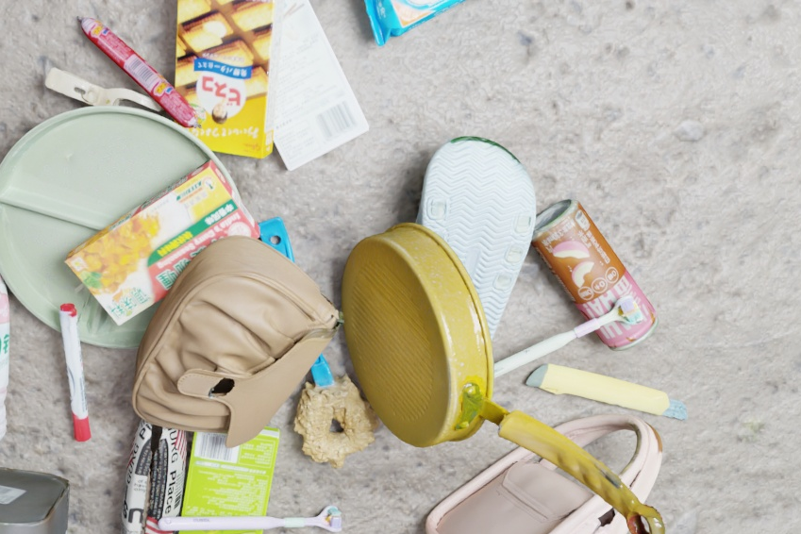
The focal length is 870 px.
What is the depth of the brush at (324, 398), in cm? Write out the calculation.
Opposite edges: (260, 222), (367, 447)
Physical size across the view ≈ 24.2 cm
Size in pixels = √((367 - 260)² + (447 - 222)²) = 249 px
Distance from the camera = focal length × physical size / size in pixels = 870 × 24.2 / 249 = 84.6 cm
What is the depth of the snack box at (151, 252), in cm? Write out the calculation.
Opposite edges: (89, 292), (238, 196)
Physical size across the view ≈ 15.6 cm
Size in pixels = √((238 - 89)² + (292 - 196)²) = 177 px
Distance from the camera = focal length × physical size / size in pixels = 870 × 15.6 / 177 = 76.7 cm
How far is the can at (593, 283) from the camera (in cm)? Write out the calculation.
Opposite edges: (545, 208), (638, 342)
Physical size across the view ≈ 15.5 cm
Size in pixels = √((638 - 545)² + (342 - 208)²) = 163 px
Distance from the camera = focal length × physical size / size in pixels = 870 × 15.5 / 163 = 82.7 cm
